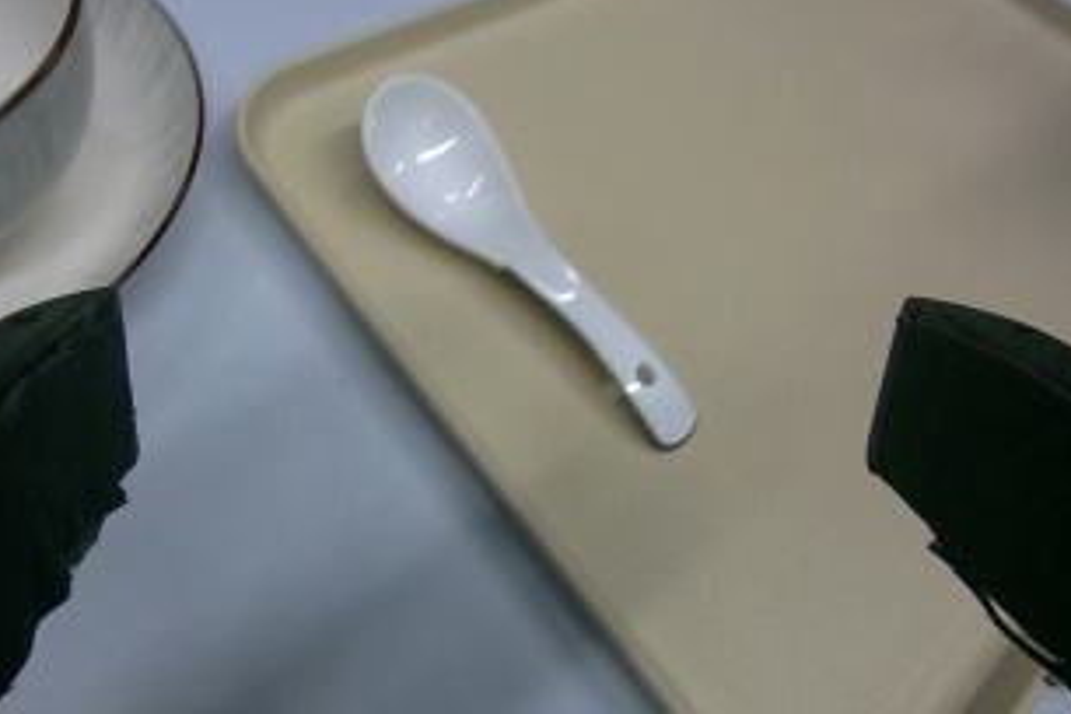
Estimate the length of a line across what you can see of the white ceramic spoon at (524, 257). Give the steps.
Actual size ~ 13.8 cm
Edge pixels: (376, 88), (683, 438)
Size in pixels = sqrt((683 - 376)**2 + (438 - 88)**2) = 466 px
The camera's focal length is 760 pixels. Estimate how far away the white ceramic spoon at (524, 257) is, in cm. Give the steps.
Distance from the camera = focal length * actual size / size in pixels = 760 * 13.8 / 466 = 22.5 cm
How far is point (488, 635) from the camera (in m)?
0.179
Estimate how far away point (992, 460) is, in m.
0.072
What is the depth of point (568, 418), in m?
0.211
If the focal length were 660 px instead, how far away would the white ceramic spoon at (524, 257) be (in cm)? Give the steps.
Distance from the camera = focal length * actual size / size in pixels = 660 * 13.8 / 466 = 19.5 cm
